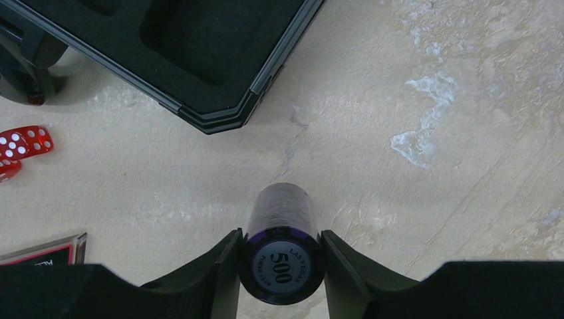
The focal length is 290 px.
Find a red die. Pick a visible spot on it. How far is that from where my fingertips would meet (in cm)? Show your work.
Where the fingertips would meet: at (282, 234), depth ≈ 14.6 cm
Red die: at (26, 142), depth ≈ 16.4 cm
Ahead = object depth − fingertip depth = 16.4 − 14.6 = 1.8 cm
Right of the fingertips ≈ -14.7 cm
Down from the fingertips ≈ -4.8 cm
Distance = √(ahead² + right² + down²) = √(1.8² + (-14.7)² + (-4.8)²) = 15.6 cm
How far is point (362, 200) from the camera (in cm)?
19.4
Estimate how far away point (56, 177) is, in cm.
18.5
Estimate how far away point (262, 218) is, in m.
0.14
